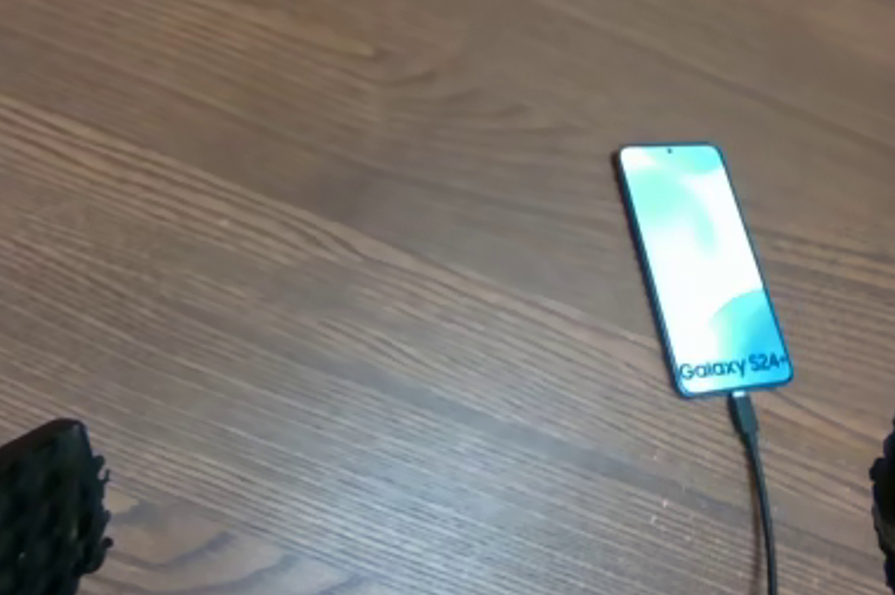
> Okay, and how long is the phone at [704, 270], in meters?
0.153
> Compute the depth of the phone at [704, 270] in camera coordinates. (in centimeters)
45.7
